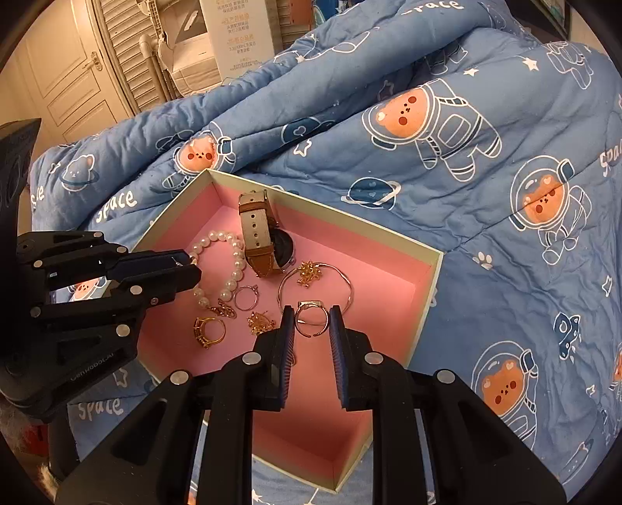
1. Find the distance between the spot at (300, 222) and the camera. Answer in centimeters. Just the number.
18.3
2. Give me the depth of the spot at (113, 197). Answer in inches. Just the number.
7.8
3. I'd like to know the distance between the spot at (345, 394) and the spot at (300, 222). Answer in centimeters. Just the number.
13.5
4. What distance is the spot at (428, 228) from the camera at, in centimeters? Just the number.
19.4
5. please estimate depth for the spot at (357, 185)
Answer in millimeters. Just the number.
214
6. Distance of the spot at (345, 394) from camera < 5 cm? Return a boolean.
false
